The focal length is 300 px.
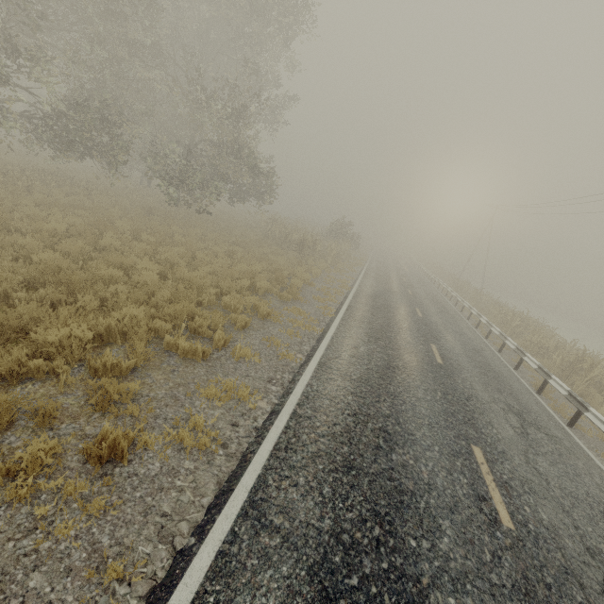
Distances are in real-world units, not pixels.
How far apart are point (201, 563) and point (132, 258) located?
29.7 ft

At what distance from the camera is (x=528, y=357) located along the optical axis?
11.9m

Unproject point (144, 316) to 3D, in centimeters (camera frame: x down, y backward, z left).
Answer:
(31, -636, 331)

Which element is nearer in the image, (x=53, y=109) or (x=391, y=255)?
(x=53, y=109)

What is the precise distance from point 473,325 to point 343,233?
1601cm

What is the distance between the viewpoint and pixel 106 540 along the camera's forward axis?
2.93m

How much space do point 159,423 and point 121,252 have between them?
7.96 meters

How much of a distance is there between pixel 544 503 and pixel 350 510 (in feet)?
12.5

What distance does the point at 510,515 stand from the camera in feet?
15.0

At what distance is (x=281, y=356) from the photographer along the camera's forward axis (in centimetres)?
720

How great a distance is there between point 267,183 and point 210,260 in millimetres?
11000

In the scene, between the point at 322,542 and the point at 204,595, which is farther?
the point at 322,542

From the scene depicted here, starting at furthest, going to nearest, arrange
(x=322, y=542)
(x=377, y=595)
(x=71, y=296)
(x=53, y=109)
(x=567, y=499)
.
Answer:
1. (x=53, y=109)
2. (x=71, y=296)
3. (x=567, y=499)
4. (x=322, y=542)
5. (x=377, y=595)

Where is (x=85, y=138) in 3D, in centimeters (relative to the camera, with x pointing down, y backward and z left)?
(-771, -1422, 1020)

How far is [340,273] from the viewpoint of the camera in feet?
67.9

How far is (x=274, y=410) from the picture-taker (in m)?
5.38

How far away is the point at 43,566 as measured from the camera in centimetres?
261

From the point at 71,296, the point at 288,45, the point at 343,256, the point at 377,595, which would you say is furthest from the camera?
the point at 343,256

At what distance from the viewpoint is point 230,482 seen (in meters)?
3.80

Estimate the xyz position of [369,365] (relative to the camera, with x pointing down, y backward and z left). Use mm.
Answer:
(1692, -8023, -1793)

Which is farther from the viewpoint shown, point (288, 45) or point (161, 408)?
point (288, 45)

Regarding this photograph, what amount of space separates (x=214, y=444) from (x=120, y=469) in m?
1.18
